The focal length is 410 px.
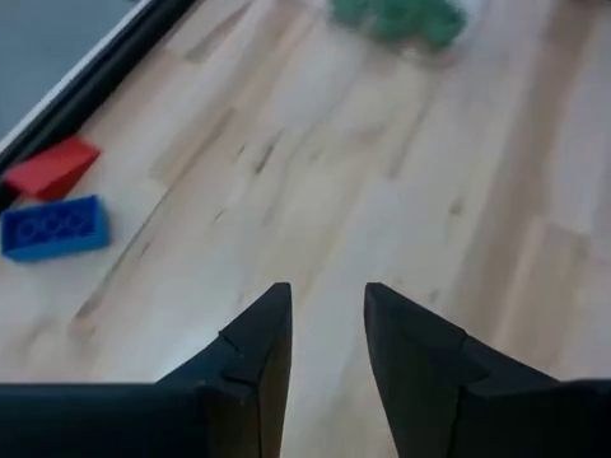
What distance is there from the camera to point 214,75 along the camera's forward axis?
36.8 cm

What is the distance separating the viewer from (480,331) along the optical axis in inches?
11.61

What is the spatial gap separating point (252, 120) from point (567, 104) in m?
0.295

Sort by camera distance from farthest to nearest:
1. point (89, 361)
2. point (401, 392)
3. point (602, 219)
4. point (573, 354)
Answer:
point (602, 219)
point (573, 354)
point (89, 361)
point (401, 392)

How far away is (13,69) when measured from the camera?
1.384 meters

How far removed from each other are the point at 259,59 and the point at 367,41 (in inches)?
4.27

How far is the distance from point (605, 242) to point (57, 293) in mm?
416

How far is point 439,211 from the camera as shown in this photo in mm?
332

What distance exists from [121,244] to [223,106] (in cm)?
14.7

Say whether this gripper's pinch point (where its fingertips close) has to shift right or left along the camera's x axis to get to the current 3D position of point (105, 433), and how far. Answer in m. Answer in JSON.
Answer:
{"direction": "left", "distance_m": 0.023}

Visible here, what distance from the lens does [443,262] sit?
0.314 m

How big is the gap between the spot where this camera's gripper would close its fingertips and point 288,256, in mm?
195

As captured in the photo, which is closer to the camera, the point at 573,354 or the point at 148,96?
the point at 573,354

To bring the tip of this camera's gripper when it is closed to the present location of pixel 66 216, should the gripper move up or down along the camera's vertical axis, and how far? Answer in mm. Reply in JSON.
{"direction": "up", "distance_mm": 29}

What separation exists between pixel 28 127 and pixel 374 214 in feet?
0.902

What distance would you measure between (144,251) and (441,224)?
0.743 ft

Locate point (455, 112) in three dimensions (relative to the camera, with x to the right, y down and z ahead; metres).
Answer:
(0.134, -0.105, 0.377)

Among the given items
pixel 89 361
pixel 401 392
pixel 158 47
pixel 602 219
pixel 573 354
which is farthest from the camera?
pixel 158 47

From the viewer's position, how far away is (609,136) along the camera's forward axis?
0.383 metres

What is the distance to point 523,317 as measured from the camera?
303 mm

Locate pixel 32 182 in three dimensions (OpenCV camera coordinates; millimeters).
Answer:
(-194, -33, 282)

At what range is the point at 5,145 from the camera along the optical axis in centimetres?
31.0

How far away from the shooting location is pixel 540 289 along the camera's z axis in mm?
313

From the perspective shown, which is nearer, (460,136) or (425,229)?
(425,229)

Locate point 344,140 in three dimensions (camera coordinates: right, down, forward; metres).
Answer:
(0.032, -0.075, 0.352)

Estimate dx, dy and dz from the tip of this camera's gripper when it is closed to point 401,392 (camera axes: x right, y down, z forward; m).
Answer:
(0.013, 0.011, -0.031)
